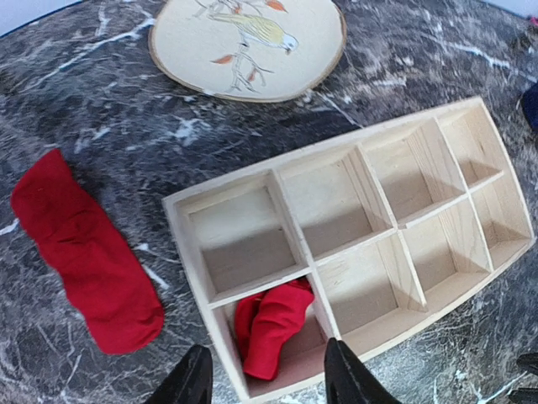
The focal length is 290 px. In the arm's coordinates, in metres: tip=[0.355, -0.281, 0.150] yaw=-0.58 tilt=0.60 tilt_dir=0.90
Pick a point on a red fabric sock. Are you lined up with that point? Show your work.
Red fabric sock: at (107, 285)
Spot straight below the gripper: (256, 300)
Error right in the image: about -0.130 m
Error up in the image: about 0.005 m
Image right, in the arm's axes = (cos(yaw), sin(yaw)) = (cos(-0.58), sin(-0.58)) = (0.836, -0.548)
Image up, in the arm's axes = (-sin(yaw), cos(yaw)) = (0.548, 0.836)
Move = error right * image right + error up * image up = -0.130 * (0.836, -0.548) + 0.005 * (0.548, 0.836) = (-0.106, 0.075) m
Target = tip + move = (0.355, -0.281) + (-0.106, 0.075) = (0.249, -0.206) m
Length of the move = sqrt((-0.106)^2 + 0.075^2) = 0.130 m
Lined up (within 0.02 m)? 0.130 >= 0.02, so no
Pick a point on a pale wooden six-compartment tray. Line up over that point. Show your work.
Pale wooden six-compartment tray: at (389, 183)
Spot straight below the gripper: (256, 300)
Error right in the image: about 0.126 m
Error up in the image: about 0.097 m
Image right, in the arm's axes = (cos(yaw), sin(yaw)) = (cos(-0.58), sin(-0.58)) = (0.836, -0.548)
Image up, in the arm's axes = (-sin(yaw), cos(yaw)) = (0.548, 0.836)
Move = error right * image right + error up * image up = 0.126 * (0.836, -0.548) + 0.097 * (0.548, 0.836) = (0.158, 0.012) m
Target = tip + move = (0.355, -0.281) + (0.158, 0.012) = (0.513, -0.269) m
Length of the move = sqrt(0.158^2 + 0.012^2) = 0.158 m
Lined up before moving (within 0.02 m)? 0.158 >= 0.02, so no
